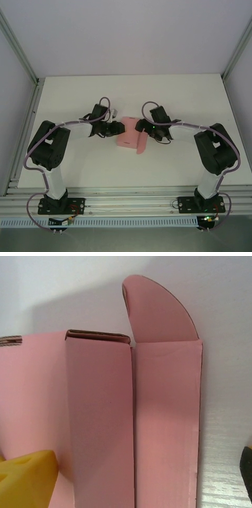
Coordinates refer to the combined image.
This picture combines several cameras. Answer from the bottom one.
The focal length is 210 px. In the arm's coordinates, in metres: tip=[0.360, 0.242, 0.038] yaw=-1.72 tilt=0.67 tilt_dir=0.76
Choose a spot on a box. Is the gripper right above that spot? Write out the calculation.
Box: at (98, 414)
Going straight down, the gripper lands at: (169, 446)
Error right in the image ≈ -0.023 m
Error up in the image ≈ 0.020 m
Image right, in the arm's axes = (cos(yaw), sin(yaw)) = (cos(-1.72), sin(-1.72)) = (-0.149, -0.989)
Image up, in the arm's axes = (-sin(yaw), cos(yaw)) = (0.989, -0.149)
Move = error right · image right + error up · image up = -0.023 · (-0.149, -0.989) + 0.020 · (0.989, -0.149) = (0.023, 0.020) m
Target = tip + move = (0.360, 0.242) + (0.023, 0.020) = (0.383, 0.262) m
Length of the move = √(0.023² + 0.020²) = 0.030 m
Lined up (within 0.02 m)? 0.030 ≥ 0.02, so no
